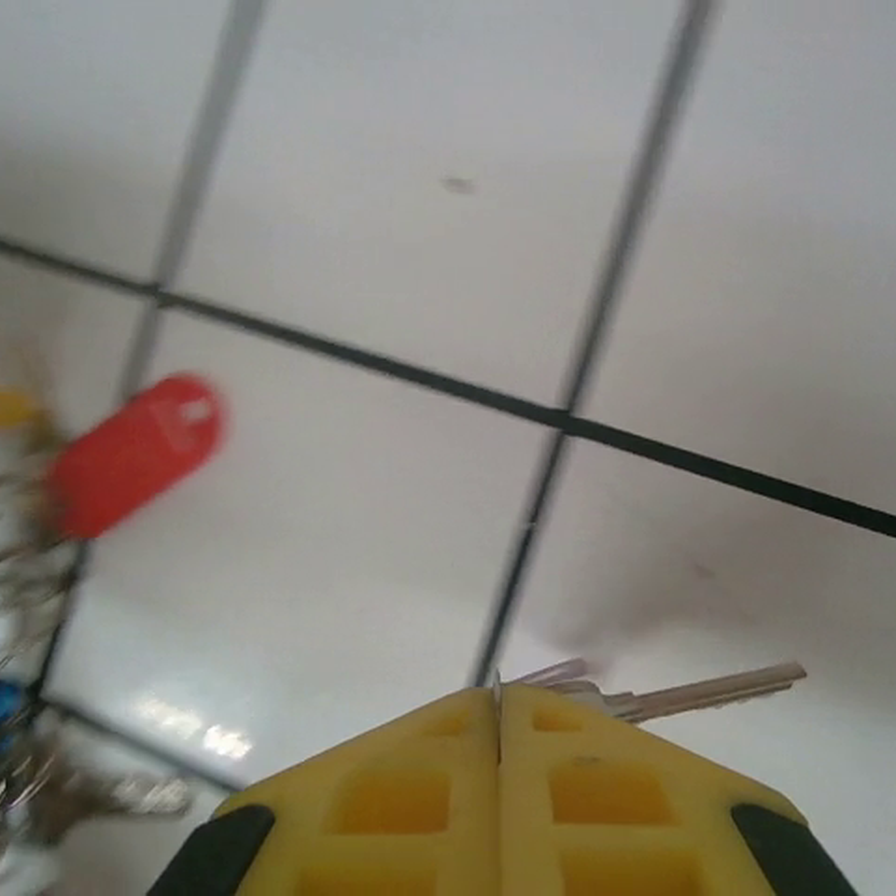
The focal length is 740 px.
Input: With axes x right, y down, z forward, give the vector in cm that goes from the camera to the red tag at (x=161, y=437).
Output: [-7.4, -0.4, 16.8]
Input: Assuming the axes x right, y down, z forward, what is the location of the smoother black plastic mount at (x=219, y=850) in cm relative to the camera?
Output: [-2.1, 3.1, 5.8]
